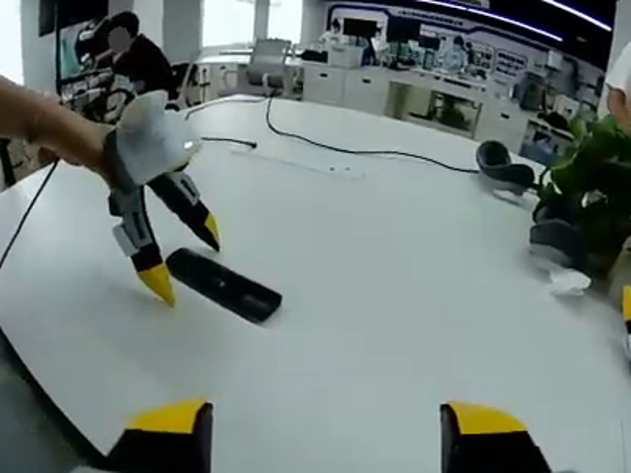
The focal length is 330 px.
So how far away from us is the surface at (319, 234) in this picture?
Approximately 17.7 inches
I'd like the distance from the camera to the surface at (492, 130).
Approximately 88.9 inches
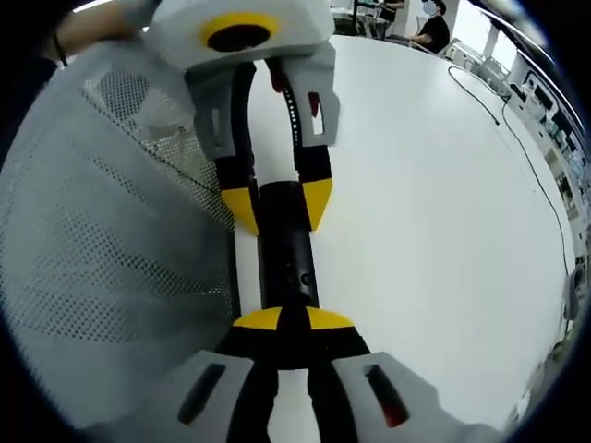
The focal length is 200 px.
So how far away from us is the surface at (327, 70) in this picture?
Approximately 3.3 inches
I'd like the distance from the camera to the surface at (393, 101).
Approximately 9.3 inches
